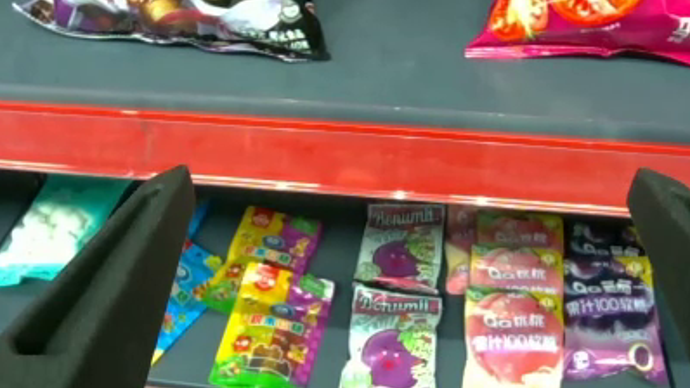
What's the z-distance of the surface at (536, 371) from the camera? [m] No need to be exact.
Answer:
0.60 m
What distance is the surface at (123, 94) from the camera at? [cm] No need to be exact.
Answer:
33 cm
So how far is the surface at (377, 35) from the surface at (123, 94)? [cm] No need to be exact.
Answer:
15 cm
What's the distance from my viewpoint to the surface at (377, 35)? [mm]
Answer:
353 mm
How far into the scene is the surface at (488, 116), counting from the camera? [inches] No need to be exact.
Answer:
11 in
